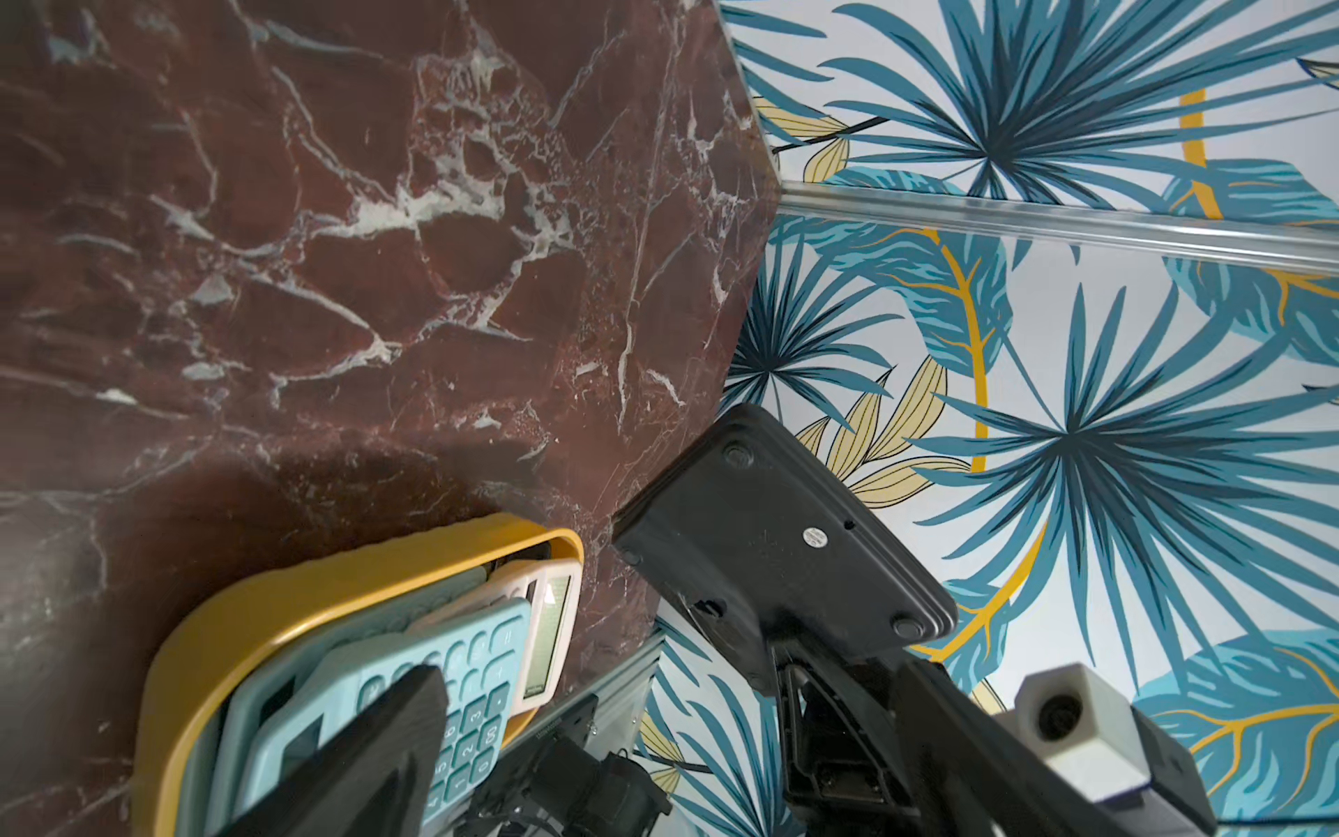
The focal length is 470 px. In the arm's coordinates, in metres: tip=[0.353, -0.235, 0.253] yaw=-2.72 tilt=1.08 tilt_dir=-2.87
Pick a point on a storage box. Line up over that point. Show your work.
Storage box: pixel (240, 615)
Where the gripper would land: (157, 387)
Offset right in the image: about -0.025 m (as if seen from straight overhead; perspective puts the point's pixel right of the landing spot)
Offset up in the image: about -0.083 m
Image right, in the arm's axes = (cos(yaw), sin(yaw)) = (cos(-2.72), sin(-2.72)) = (-0.912, -0.409)
Image up, in the arm's axes = (-sin(yaw), cos(yaw)) = (0.409, -0.912)
Move = offset right * image right + offset up * image up = -0.025 * (-0.912, -0.409) + (-0.083) * (0.409, -0.912) = (-0.011, 0.086) m
New position = tip + move = (0.353, -0.235) + (-0.011, 0.086) = (0.342, -0.149) m
Distance to move = sqrt((-0.011)^2 + 0.086^2) = 0.087 m
Lined up before moving (within 0.02 m)? 0.087 >= 0.02, so no
